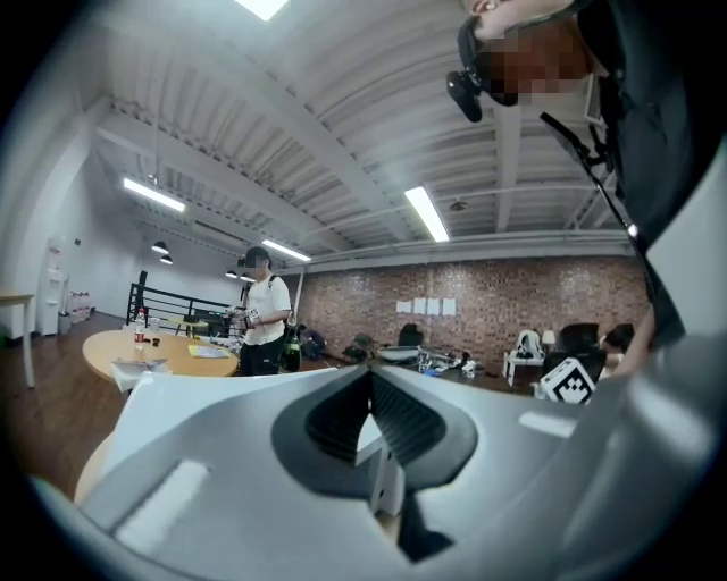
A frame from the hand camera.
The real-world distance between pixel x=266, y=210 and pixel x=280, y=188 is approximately 0.40 m.
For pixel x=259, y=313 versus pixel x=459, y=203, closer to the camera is pixel x=259, y=313.
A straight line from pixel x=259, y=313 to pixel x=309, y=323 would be 3.33 m long.
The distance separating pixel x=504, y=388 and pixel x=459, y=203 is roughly 1.69 m.
